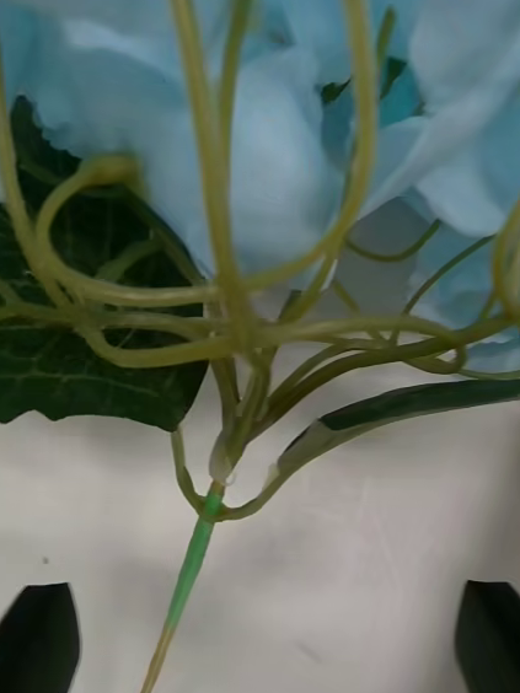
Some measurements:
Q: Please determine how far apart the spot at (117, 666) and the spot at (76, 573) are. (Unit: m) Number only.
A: 0.034
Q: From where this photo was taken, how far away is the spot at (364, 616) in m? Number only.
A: 0.144
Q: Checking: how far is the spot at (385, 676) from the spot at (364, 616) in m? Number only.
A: 0.025
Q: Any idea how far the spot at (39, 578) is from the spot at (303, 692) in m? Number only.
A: 0.089
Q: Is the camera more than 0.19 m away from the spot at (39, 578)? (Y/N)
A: N
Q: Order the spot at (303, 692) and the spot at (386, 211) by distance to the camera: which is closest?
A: spot at (386, 211)
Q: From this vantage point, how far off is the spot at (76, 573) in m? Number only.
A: 0.135
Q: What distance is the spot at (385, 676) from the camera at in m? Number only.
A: 0.149
